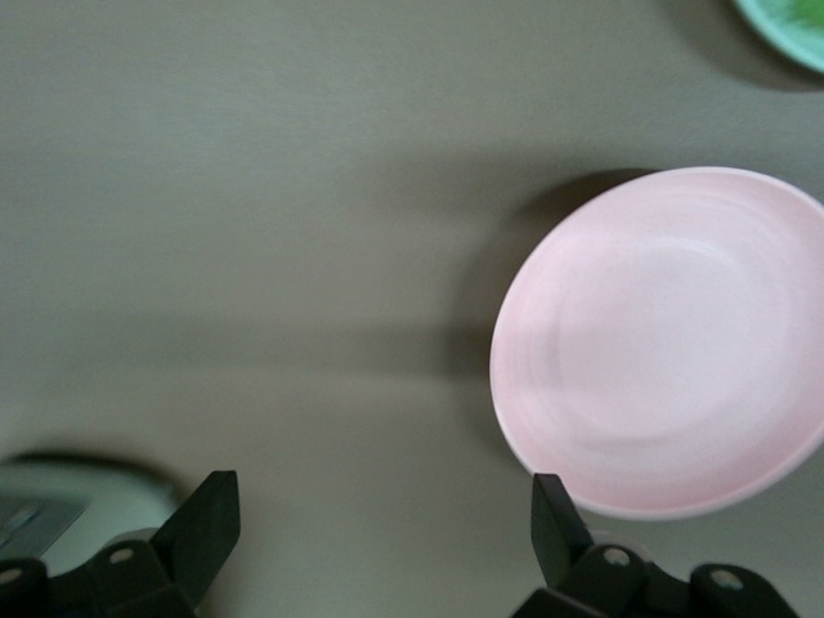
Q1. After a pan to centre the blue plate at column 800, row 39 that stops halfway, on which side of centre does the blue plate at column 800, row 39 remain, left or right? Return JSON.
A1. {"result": "right"}

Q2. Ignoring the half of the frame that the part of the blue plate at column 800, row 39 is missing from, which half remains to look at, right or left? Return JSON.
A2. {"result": "right"}

